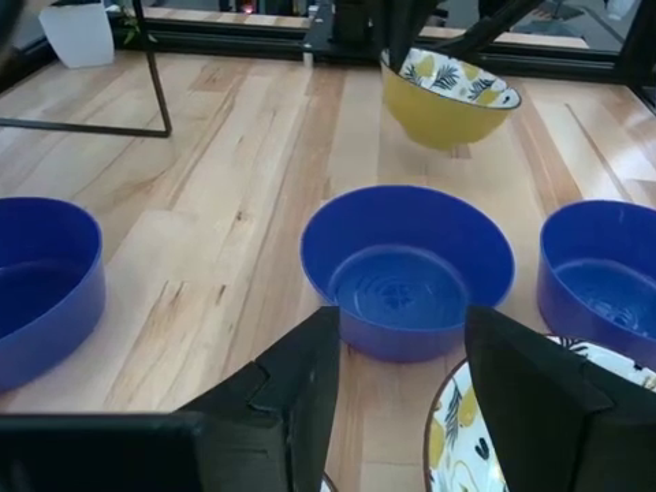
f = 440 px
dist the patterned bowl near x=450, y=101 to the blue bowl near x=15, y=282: 32.4 cm.
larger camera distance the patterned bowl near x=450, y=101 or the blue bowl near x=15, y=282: The patterned bowl.
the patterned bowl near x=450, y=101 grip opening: 10.7 cm.
